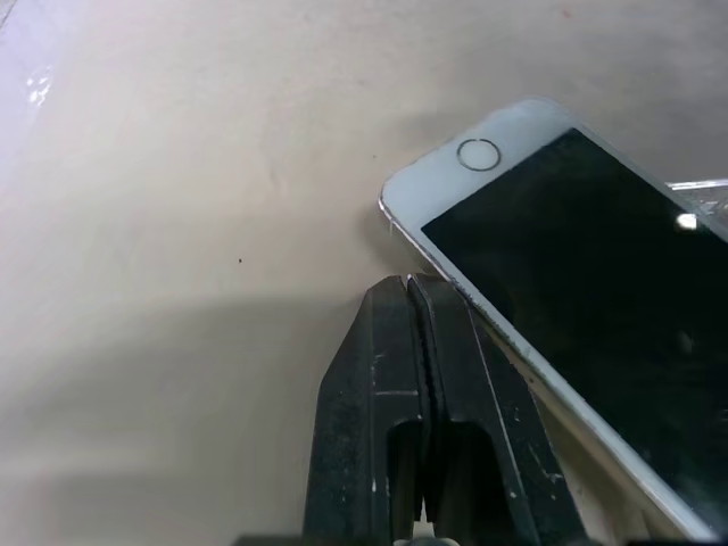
(1) Along the viewing direction, how far away is the spot at pixel (142, 484)? Roughly is fine. Tell me briefly.
Solution: The depth is 8 centimetres.
(2) So how far away from us is the spot at pixel (360, 88) in this picture? Roughly is fine. Tell me briefly.
Solution: Somewhere near 14 centimetres.
(3) Given the spot at pixel (154, 345) and the spot at pixel (341, 159), return the one closer to the camera. Tell me briefly.
Solution: It's the spot at pixel (154, 345).
(4) Where along the depth axis is the spot at pixel (254, 267), counting from the camera? Roughly is fine. Tell me briefly.
Solution: The depth is 11 centimetres.
(5) Estimate the camera's range to the spot at pixel (484, 200). Roughly is fine. Tell me briefly.
Solution: Looks like 10 centimetres.
(6) Depth estimate for the spot at pixel (532, 125), please. Roughly is fine. Tell me briefly.
Solution: That's 11 centimetres.
(7) Judging from the image, how far is the spot at pixel (254, 267) from the spot at pixel (360, 88)? Roughly is fine. Tell me briefly.
Solution: The distance is about 7 centimetres.
